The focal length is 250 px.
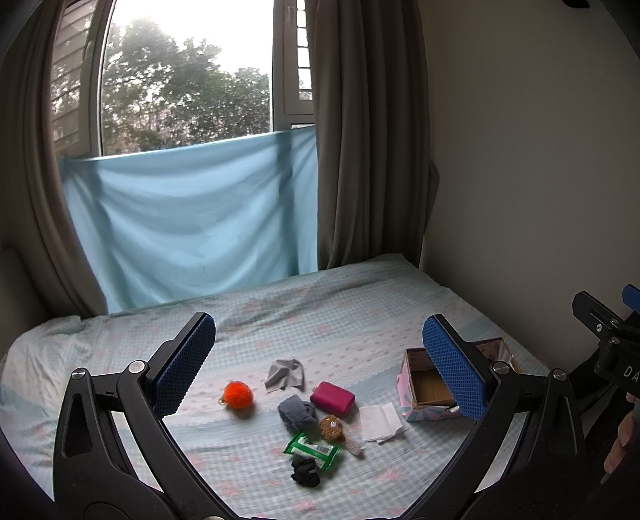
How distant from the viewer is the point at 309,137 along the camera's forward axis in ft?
3.405

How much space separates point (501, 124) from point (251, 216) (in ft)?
3.731

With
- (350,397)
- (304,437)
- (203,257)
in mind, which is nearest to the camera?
(304,437)

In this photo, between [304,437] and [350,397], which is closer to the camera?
[304,437]

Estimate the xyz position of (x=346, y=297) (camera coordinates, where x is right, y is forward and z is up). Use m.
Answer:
(0.107, 1.002, -0.196)

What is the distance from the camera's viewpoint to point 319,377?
66.9 cm

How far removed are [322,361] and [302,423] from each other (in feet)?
0.839

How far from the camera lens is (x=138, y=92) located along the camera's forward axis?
2.269ft

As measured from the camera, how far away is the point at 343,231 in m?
1.086

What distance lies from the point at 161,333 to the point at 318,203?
86.6 cm

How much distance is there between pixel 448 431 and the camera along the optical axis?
43.7 centimetres

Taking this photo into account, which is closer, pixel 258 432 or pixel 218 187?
pixel 258 432

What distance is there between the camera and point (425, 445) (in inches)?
16.60

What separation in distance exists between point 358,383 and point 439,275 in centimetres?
79.4

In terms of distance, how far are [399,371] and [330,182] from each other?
2.454ft

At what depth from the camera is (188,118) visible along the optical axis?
846mm

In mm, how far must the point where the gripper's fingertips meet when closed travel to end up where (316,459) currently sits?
525

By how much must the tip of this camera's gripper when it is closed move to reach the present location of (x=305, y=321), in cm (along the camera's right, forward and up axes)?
(-5.5, 76.5, -23.0)

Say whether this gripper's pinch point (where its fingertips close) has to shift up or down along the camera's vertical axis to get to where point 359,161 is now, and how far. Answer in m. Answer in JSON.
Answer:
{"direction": "up", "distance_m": 0.389}

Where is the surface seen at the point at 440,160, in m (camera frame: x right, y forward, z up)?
(0.560, 1.000, 0.416)

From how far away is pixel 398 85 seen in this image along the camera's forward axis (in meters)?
0.854

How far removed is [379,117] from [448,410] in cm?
105.2

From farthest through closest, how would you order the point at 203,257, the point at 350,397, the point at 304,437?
the point at 203,257
the point at 350,397
the point at 304,437

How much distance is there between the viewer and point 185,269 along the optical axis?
1.060 metres

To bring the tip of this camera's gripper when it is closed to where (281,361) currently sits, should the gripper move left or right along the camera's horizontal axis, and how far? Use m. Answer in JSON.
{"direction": "left", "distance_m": 0.124}

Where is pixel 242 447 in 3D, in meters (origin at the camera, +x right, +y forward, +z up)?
(-0.196, 0.449, -0.497)

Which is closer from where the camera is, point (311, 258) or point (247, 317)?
point (247, 317)
